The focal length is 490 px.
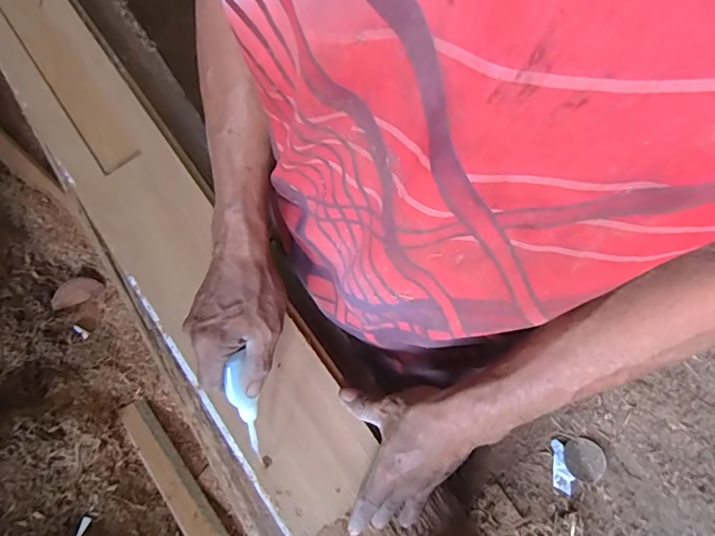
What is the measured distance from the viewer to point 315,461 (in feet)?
1.59

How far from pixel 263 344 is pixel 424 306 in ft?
0.45

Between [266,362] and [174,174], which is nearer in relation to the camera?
[266,362]

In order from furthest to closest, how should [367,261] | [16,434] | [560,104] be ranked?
1. [16,434]
2. [367,261]
3. [560,104]

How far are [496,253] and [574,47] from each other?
0.15m

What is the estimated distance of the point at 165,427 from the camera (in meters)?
1.02

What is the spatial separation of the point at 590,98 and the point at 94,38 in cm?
68.7

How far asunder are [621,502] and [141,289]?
44.52 inches

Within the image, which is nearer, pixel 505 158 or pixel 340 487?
pixel 505 158

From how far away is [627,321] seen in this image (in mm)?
320

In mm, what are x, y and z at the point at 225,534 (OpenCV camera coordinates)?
(-250, 506, 933)

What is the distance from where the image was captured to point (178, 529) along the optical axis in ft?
3.08

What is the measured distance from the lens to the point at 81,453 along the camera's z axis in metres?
0.90

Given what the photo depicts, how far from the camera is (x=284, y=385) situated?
506mm

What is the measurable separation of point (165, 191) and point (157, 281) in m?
0.11

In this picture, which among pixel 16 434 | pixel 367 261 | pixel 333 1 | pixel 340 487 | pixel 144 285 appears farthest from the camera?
pixel 16 434

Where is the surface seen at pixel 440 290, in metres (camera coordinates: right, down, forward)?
(0.060, 0.017, 0.360)

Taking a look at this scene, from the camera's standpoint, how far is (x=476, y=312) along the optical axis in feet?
1.21

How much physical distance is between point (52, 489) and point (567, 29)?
3.479ft

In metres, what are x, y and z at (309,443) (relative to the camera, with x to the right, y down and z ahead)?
(-0.048, 0.176, 0.492)

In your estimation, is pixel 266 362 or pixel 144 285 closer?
pixel 266 362

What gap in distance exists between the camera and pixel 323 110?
0.28 metres

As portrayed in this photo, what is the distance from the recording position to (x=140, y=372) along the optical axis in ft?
3.33
